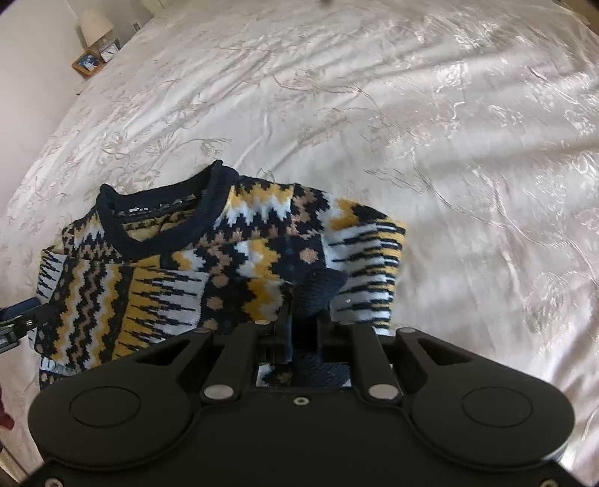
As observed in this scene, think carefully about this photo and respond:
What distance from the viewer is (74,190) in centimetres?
33.6

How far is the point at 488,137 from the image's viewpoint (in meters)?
0.188

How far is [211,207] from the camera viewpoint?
0.732 feet

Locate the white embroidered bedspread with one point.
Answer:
(431,131)

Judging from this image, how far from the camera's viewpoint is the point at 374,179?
0.202 meters

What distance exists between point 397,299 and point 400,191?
0.080 metres

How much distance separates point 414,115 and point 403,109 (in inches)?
0.51

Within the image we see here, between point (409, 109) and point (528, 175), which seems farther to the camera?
point (409, 109)

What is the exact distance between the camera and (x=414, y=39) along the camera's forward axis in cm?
29.2

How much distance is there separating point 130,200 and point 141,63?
60.3 cm

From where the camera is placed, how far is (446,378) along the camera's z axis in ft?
0.185

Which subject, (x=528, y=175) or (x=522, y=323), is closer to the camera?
(x=522, y=323)

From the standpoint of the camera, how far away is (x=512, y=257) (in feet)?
0.507

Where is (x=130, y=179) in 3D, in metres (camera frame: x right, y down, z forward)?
(-0.219, -0.085, 0.291)

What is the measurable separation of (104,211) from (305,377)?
11.42 inches

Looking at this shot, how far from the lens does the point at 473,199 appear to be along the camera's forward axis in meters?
0.176

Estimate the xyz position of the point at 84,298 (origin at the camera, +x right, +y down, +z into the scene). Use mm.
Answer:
(-231, 53, 220)

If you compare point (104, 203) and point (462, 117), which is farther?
point (104, 203)
